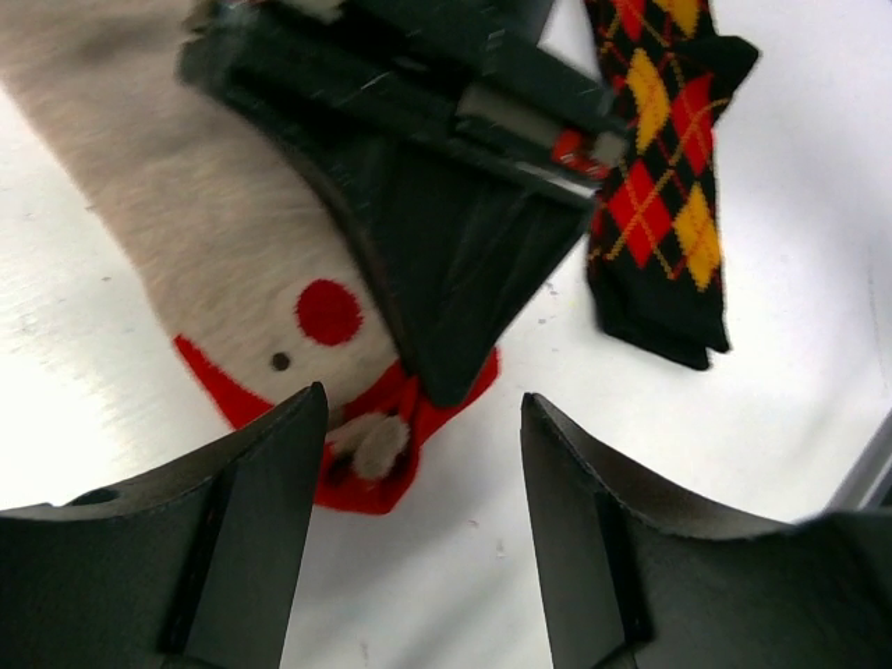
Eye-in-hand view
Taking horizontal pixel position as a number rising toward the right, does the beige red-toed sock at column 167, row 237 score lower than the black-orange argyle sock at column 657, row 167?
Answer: yes
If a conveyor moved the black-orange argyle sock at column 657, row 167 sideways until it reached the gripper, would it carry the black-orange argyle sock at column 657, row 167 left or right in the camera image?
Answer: left
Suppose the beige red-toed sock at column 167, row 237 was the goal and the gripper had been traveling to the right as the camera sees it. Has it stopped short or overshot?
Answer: overshot
